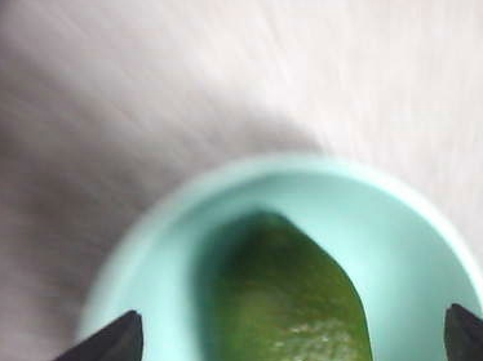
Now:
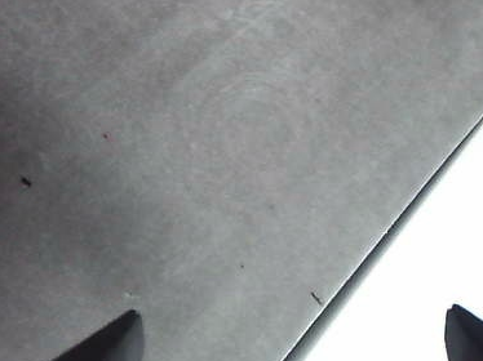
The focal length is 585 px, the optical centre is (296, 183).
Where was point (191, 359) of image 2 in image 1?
out of view
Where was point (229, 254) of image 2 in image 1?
out of view
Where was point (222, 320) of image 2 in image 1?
out of view
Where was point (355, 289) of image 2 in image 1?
out of view
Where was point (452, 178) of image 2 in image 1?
out of view
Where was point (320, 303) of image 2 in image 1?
out of view
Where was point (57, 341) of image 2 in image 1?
out of view
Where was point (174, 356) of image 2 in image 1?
out of view
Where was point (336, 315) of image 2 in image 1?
out of view
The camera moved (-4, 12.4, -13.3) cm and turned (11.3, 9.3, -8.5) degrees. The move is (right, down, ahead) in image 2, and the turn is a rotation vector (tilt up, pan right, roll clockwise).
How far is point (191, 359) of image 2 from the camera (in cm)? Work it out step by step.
Match in image 1: out of view, so can't triangulate
Depth ≈ 28.6 cm
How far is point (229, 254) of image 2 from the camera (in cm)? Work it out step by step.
Match in image 1: out of view, so can't triangulate
Depth ≈ 30.6 cm
